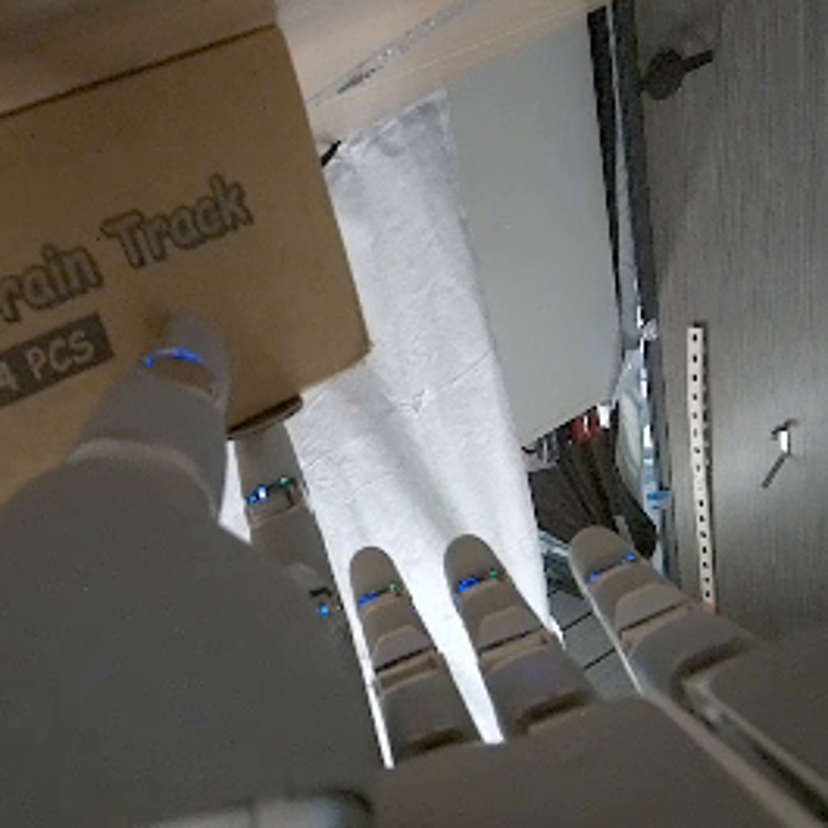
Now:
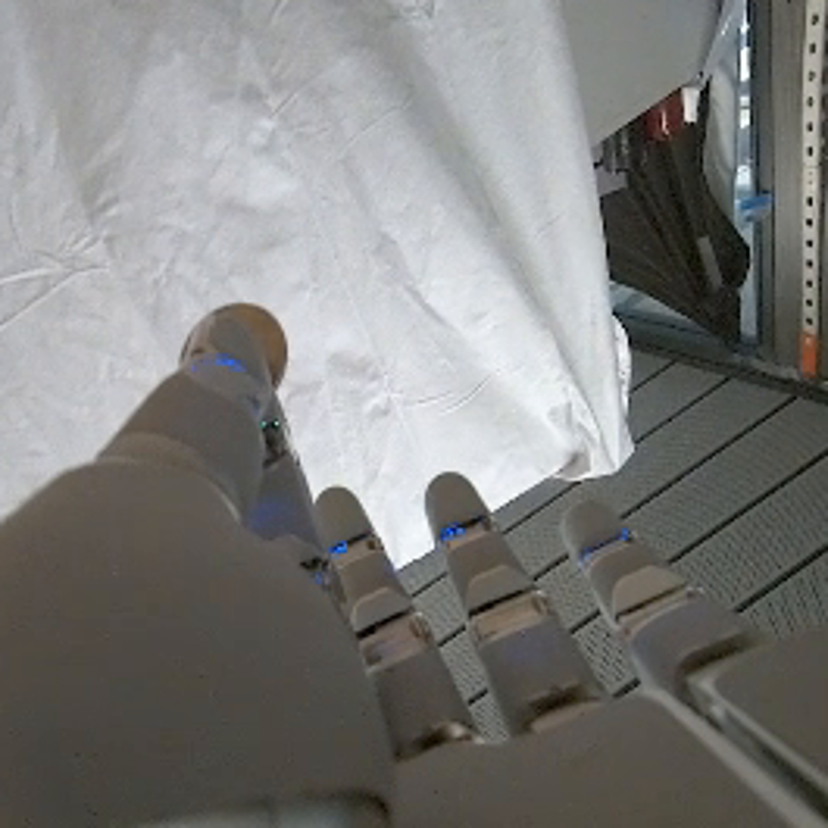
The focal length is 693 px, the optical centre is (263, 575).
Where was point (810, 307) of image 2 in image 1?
[707, 581]
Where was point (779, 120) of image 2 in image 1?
[673, 441]
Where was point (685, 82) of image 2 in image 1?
[600, 402]
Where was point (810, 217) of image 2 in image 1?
[702, 514]
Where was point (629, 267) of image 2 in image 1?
[560, 526]
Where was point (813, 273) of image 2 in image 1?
[708, 557]
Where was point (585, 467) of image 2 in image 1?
hidden
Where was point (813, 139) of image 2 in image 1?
[700, 459]
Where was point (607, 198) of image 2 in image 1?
[540, 476]
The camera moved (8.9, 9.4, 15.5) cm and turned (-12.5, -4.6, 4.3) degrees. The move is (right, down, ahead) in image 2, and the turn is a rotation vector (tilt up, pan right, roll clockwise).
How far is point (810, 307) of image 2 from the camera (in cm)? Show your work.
Same point in image 1: (707, 581)
Lens distortion: small, but non-square pixels can throw off triangulation
Estimated depth ≈ 165.7 cm
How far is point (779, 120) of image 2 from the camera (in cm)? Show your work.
Same point in image 1: (673, 441)
Lens distortion: small, but non-square pixels can throw off triangulation
Estimated depth ≈ 148.4 cm
